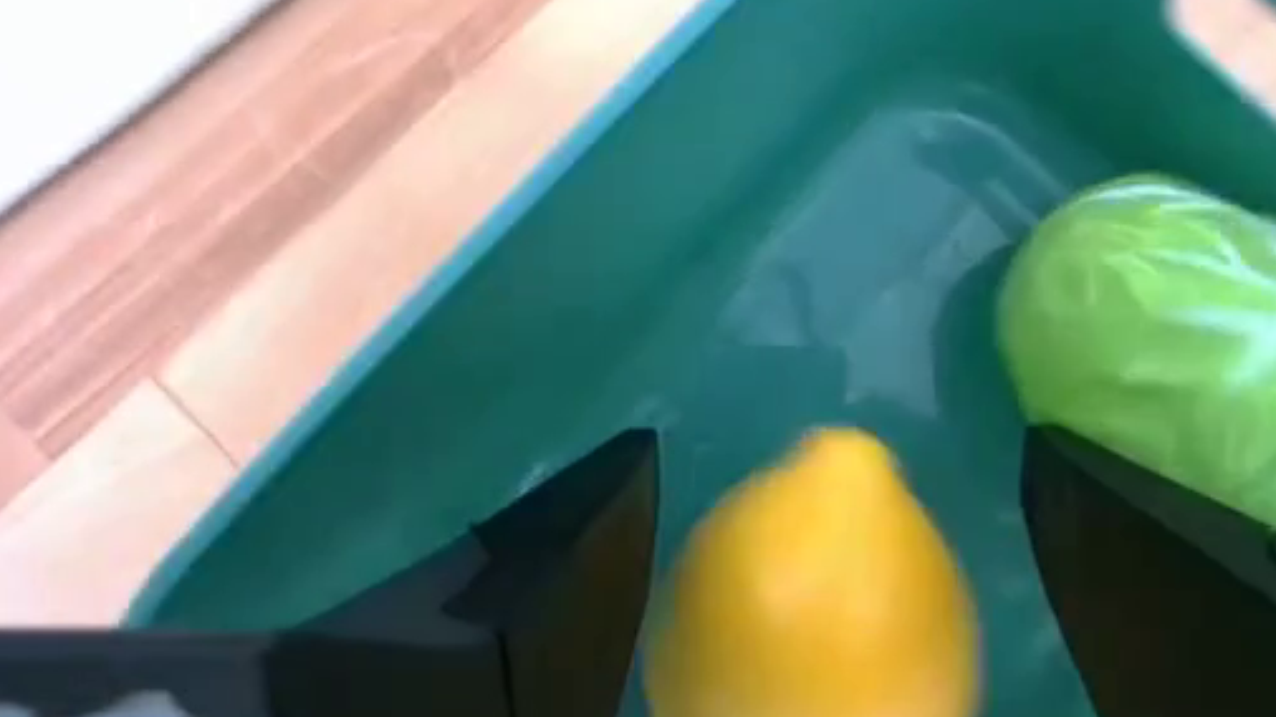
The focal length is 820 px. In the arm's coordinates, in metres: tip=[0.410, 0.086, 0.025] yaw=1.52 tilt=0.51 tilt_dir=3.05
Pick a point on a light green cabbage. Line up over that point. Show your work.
Light green cabbage: at (1196, 337)
Going straight down, the gripper lands at: (837, 458)
Gap right in the image ≈ 0.046 m
Gap up in the image ≈ 0.016 m
Image right, in the arm's axes = (cos(yaw), sin(yaw)) = (cos(1.52), sin(1.52)) = (0.051, 0.999)
Image up, in the arm's axes = (-sin(yaw), cos(yaw)) = (-0.999, 0.051)
Move = gap right × image right + gap up × image up = 0.046 × (0.051, 0.999) + 0.016 × (-0.999, 0.051) = (-0.014, 0.047) m
Goal = tip + move = (0.410, 0.086) + (-0.014, 0.047) = (0.396, 0.133) m
Length of the move = √((-0.014)² + 0.047²) = 0.049 m
Lined up before moving (within 0.02 m)? 0.049 ≥ 0.02, so no
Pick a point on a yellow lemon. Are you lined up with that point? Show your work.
Yellow lemon: at (814, 634)
Going straight down, the gripper lands at: (837, 458)
Gap right in the image ≈ -0.004 m
Gap up in the image ≈ -0.020 m
Image right, in the arm's axes = (cos(yaw), sin(yaw)) = (cos(1.52), sin(1.52)) = (0.051, 0.999)
Image up, in the arm's axes = (-sin(yaw), cos(yaw)) = (-0.999, 0.051)
Move = gap right × image right + gap up × image up = -0.004 × (0.051, 0.999) + (-0.020) × (-0.999, 0.051) = (0.020, -0.005) m
Goal = tip + move = (0.410, 0.086) + (0.020, -0.005) = (0.430, 0.081) m
Length of the move = √(0.020² + (-0.005)²) = 0.021 m
Lined up (within 0.02 m)? 0.021 ≥ 0.02, so no
